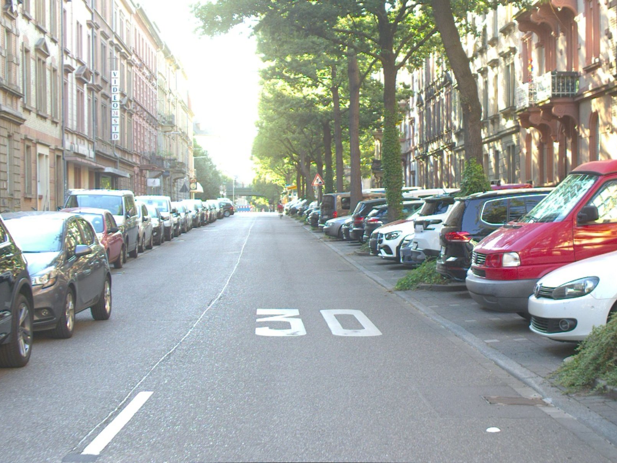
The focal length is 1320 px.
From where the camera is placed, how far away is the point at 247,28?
117 feet

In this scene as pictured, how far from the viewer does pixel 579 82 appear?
146ft

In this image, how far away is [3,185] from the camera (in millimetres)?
44623

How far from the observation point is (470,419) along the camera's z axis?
9681 mm

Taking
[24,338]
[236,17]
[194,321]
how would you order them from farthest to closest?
[236,17] > [194,321] > [24,338]

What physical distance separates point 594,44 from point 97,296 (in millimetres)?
30657

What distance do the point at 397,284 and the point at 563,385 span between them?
14051mm

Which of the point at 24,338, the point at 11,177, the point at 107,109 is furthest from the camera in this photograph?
the point at 107,109

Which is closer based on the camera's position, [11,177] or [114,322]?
[114,322]

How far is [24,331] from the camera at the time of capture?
12402mm

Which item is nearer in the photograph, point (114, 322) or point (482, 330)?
point (482, 330)

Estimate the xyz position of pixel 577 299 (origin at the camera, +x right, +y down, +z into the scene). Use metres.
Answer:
(2.60, 0.65, 12.78)

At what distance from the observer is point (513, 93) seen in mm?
58546

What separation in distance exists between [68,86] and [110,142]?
47.8 ft

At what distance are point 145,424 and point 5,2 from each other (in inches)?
1510

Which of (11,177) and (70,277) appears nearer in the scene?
(70,277)

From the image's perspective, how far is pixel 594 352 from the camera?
11052mm

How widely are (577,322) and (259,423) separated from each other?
422 centimetres

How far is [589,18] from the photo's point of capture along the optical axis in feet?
144

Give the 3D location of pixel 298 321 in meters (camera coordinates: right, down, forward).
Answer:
(-0.13, 1.19, 17.63)

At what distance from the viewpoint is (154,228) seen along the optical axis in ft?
138

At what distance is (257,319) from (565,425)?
28.8ft

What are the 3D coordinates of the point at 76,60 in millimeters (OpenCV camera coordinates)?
(-10743, -7846, 61047)
